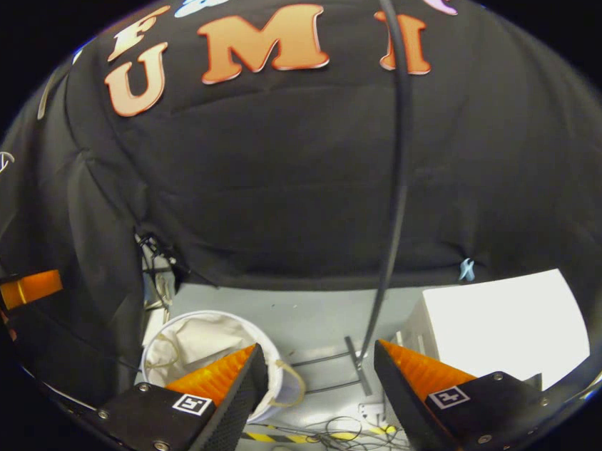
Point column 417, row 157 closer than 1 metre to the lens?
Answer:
Yes.
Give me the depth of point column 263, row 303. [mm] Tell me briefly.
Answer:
Looking through the camera, point column 263, row 303 is about 1239 millimetres away.
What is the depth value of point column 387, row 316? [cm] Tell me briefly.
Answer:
Seen from the camera, point column 387, row 316 lies at a depth of 108.3 centimetres.
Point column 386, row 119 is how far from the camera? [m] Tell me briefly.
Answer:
From the lens, point column 386, row 119 is about 0.592 metres away.
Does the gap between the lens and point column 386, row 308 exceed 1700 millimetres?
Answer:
No.
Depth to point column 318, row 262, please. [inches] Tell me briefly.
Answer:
The z-distance from the camera to point column 318, row 262 is 41.9 inches.
